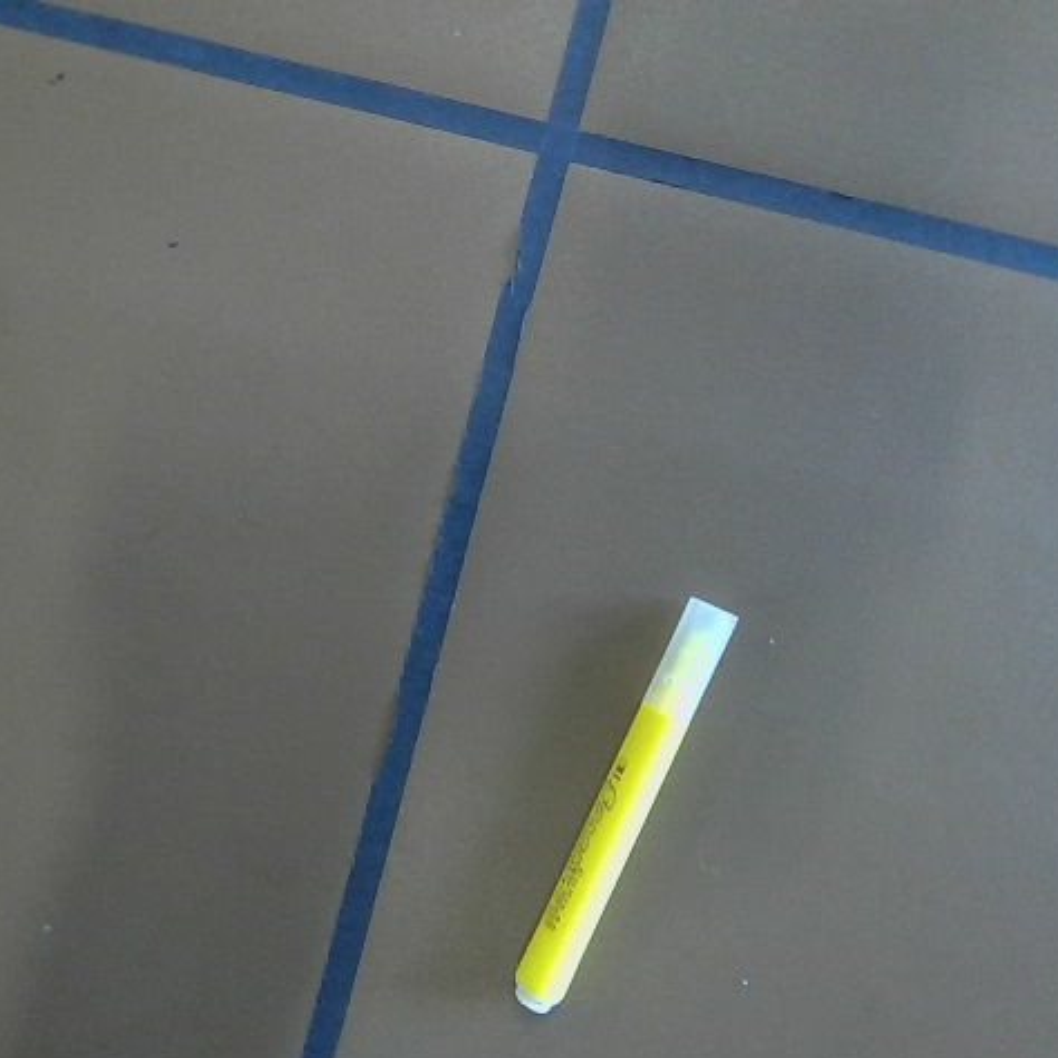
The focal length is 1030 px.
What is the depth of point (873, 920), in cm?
31.7
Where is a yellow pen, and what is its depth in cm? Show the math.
Position in the image: (628, 804)
Endpoints: (527, 1010), (714, 606)
Size in the image = √((714 - 527)² + (1010 - 606)²) = 445 px
True size ≈ 13.5 cm
Depth = focal length × true size / size in the image = 1030 × 13.5 / 445 = 31.2 cm
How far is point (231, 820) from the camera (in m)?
0.324
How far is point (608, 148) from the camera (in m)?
0.321
